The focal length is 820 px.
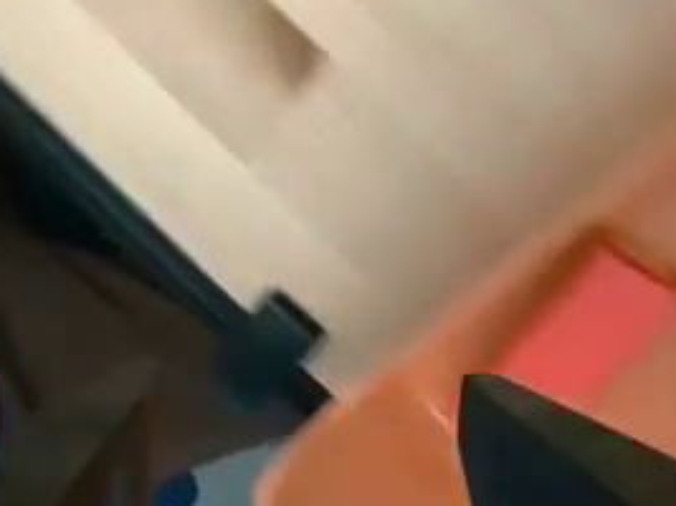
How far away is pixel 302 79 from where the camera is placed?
0.785ft

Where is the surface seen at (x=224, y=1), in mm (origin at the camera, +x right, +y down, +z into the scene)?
(-34, -73, 237)

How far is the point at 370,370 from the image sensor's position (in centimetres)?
27.7

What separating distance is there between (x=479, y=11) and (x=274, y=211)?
0.089 meters

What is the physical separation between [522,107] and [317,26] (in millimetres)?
60

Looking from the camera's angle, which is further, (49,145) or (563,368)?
(49,145)

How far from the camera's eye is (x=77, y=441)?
3.01 inches

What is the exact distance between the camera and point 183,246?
28.5 centimetres

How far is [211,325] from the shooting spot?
29.3cm

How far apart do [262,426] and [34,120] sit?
0.140 metres

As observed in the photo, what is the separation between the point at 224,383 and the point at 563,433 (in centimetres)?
22.3

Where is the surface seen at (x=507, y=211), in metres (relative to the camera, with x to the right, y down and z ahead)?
(0.046, -0.012, 0.234)

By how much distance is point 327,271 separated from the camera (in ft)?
0.873

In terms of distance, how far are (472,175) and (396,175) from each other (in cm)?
2.2

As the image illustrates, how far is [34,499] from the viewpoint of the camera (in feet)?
0.211

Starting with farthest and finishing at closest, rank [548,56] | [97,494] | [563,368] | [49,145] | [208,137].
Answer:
[49,145]
[208,137]
[563,368]
[548,56]
[97,494]

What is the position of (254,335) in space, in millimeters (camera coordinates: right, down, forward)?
(-29, 28, 283)

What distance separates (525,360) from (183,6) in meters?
0.143

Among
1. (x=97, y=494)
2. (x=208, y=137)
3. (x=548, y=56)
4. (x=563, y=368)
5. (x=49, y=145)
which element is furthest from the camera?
(x=49, y=145)

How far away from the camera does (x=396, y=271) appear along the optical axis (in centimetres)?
25.6

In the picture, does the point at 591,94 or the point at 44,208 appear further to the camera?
the point at 44,208

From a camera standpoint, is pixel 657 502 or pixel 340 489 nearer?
pixel 657 502

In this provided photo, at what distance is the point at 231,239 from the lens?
0.275 meters
